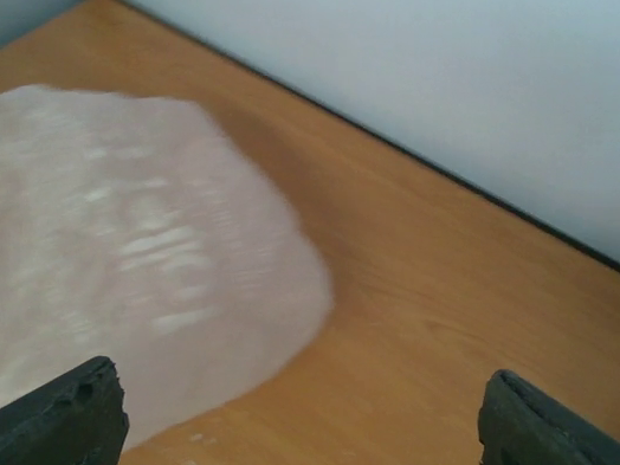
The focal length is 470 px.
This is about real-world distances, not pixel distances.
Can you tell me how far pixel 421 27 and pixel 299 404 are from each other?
1.366 ft

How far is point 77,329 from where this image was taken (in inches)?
17.06

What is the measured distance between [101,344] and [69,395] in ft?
1.287

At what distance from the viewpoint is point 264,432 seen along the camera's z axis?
436 millimetres

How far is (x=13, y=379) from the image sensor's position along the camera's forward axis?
42.2cm

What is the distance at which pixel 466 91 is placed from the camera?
52.7cm

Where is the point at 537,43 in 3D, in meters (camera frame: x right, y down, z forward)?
(0.218, -0.181, 0.441)

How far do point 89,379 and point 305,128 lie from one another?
58.8cm

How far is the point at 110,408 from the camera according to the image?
87mm

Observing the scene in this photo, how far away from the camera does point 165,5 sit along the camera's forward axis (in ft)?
2.481

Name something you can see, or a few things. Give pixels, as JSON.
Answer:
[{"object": "bag", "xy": [99, 263]}]

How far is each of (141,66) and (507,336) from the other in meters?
0.623

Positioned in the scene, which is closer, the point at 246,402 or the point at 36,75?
the point at 246,402

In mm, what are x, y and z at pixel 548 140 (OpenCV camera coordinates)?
(261, -101, 507)

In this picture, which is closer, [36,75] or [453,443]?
[453,443]

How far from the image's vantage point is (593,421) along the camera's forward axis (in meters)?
0.456

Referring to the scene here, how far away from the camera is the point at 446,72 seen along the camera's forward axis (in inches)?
20.69

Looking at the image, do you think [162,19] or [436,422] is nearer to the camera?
[436,422]
